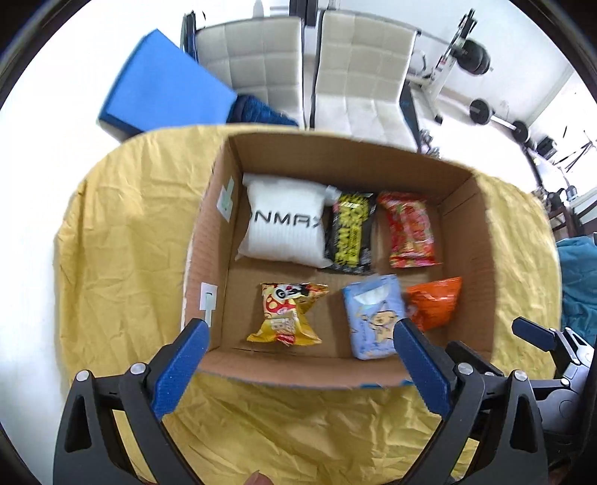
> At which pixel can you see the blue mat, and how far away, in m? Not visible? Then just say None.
<161, 90>, 0.377 metres
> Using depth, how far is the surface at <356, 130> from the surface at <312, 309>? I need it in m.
0.746
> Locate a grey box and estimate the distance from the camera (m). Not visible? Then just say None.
None
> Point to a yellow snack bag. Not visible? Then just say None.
<287, 313>
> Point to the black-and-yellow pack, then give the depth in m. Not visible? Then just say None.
<351, 231>, 0.295 metres
